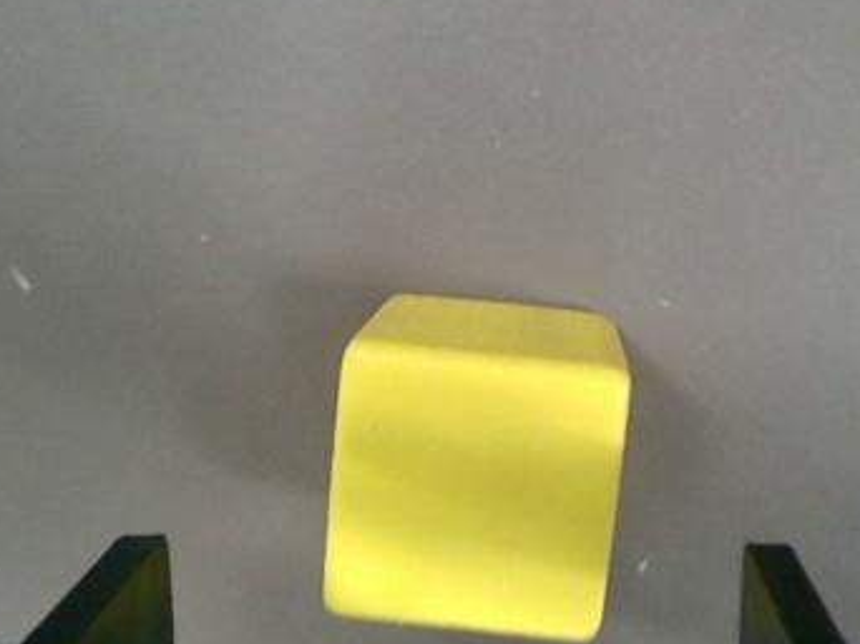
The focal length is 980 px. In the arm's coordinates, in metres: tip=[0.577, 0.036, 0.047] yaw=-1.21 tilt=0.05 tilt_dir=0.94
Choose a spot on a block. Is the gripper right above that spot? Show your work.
Block: pixel (474, 469)
Going straight down, the gripper lands at: (465, 567)
Error right in the image ~ 0.001 m
Error up in the image ~ 0.018 m
Image right, in the arm's axes = (cos(yaw), sin(yaw)) = (cos(-1.21), sin(-1.21)) = (0.353, -0.936)
Image up, in the arm's axes = (-sin(yaw), cos(yaw)) = (0.936, 0.353)
Move = error right * image right + error up * image up = 0.001 * (0.353, -0.936) + 0.018 * (0.936, 0.353) = (0.017, 0.005) m
Target = tip + move = (0.577, 0.036) + (0.017, 0.005) = (0.594, 0.041) m
Length of the move = sqrt(0.017**2 + 0.005**2) = 0.018 m
Lined up (within 0.02 m)? 0.018 < 0.02, so yes
